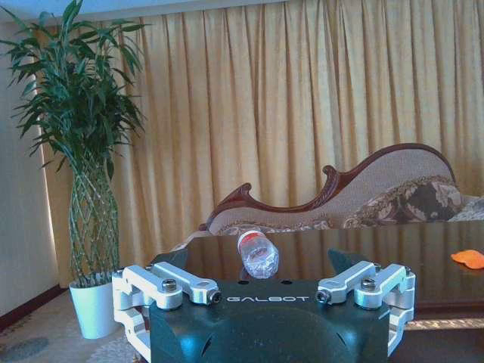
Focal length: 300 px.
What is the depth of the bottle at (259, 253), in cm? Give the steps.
Real size ≈ 6.4 cm
Endpoints: (242, 260), (277, 248)
Size in the image = √((277 − 242)² + (260 − 248)²) = 37 px
Distance from the camera = focal length × real size / size in the image = 300 × 6.4 / 37 = 51.9 cm
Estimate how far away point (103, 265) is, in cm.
203.3
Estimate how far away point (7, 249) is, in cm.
220.3
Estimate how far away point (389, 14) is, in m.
2.450
